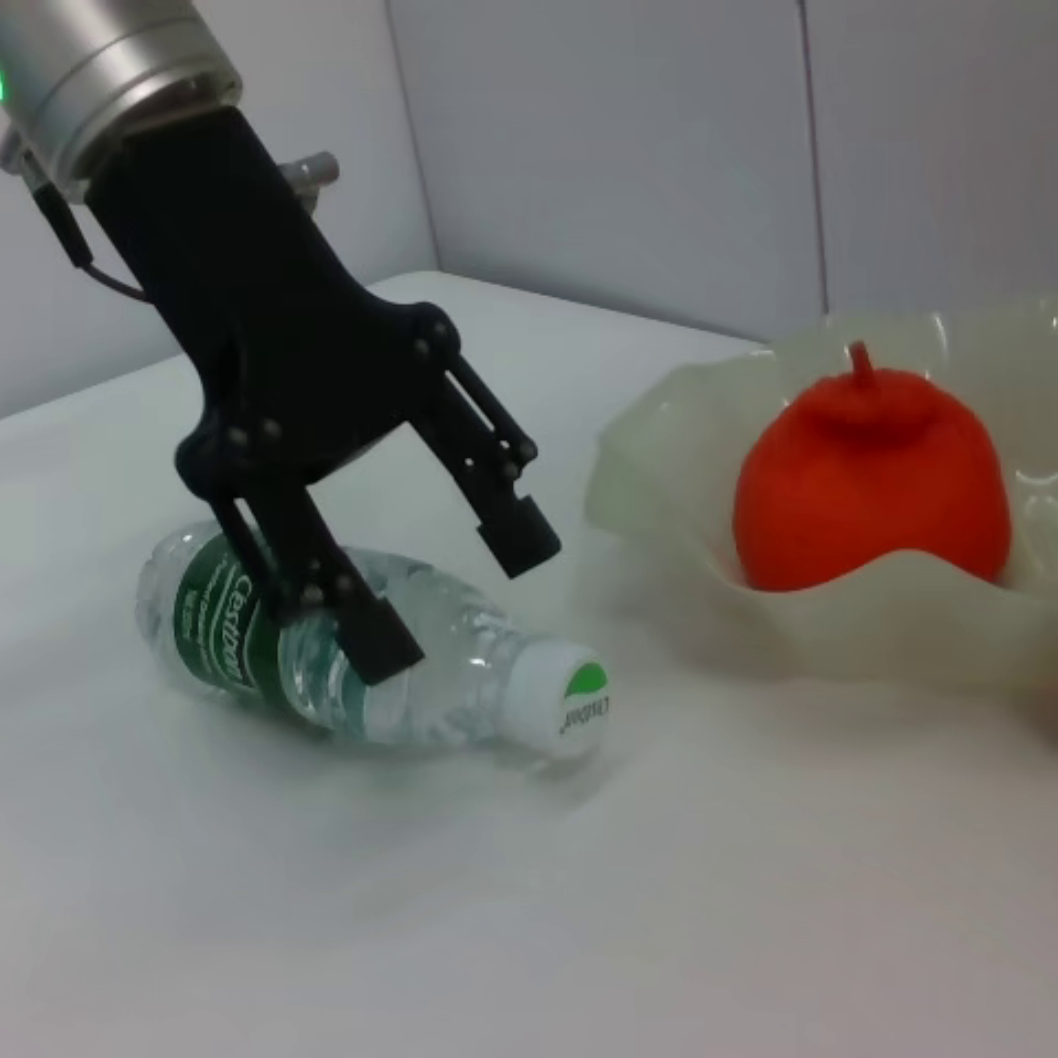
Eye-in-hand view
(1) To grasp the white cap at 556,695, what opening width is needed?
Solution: 1.2 inches
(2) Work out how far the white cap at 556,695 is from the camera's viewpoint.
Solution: 14.6 inches
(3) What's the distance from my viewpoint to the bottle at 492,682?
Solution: 15.2 inches
